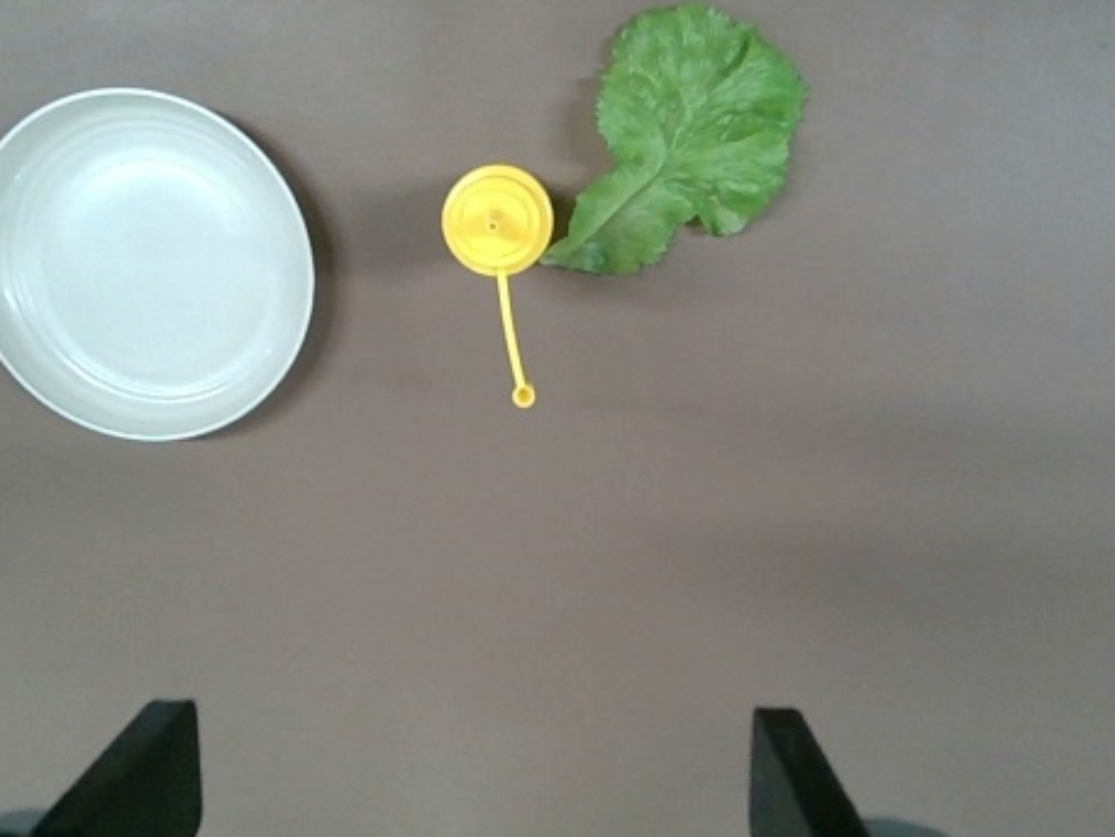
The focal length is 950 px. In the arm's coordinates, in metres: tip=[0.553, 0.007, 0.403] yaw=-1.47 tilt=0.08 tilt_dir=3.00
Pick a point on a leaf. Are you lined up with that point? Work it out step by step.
Leaf: at (699, 98)
Going straight down, the gripper lands at: (533, 351)
Offset right in the image ≈ 0.093 m
Offset up in the image ≈ 0.142 m
Image right, in the arm's axes = (cos(yaw), sin(yaw)) = (cos(-1.47), sin(-1.47)) = (0.101, -0.995)
Image up, in the arm's axes = (-sin(yaw), cos(yaw)) = (0.995, 0.101)
Move = offset right · image right + offset up · image up = 0.093 · (0.101, -0.995) + 0.142 · (0.995, 0.101) = (0.151, -0.078) m
New position = tip + move = (0.553, 0.007) + (0.151, -0.078) = (0.704, -0.071) m
Length of the move = √(0.151² + (-0.078)²) = 0.170 m
Lined up (within 0.02 m)? 0.170 ≥ 0.02, so no
